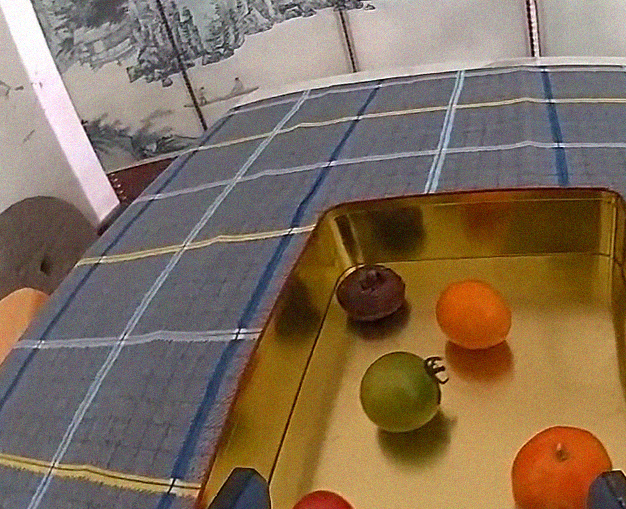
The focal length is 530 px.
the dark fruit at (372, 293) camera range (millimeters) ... 289
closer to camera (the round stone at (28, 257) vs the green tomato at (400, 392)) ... green tomato
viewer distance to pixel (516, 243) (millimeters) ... 299
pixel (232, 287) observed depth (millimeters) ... 374
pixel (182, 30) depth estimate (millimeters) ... 1341
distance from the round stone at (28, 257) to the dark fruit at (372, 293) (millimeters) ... 1508
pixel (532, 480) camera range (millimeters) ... 164
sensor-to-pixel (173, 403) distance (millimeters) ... 298
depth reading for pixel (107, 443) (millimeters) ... 288
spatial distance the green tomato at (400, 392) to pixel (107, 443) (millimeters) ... 186
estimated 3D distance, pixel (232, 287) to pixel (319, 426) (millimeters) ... 150
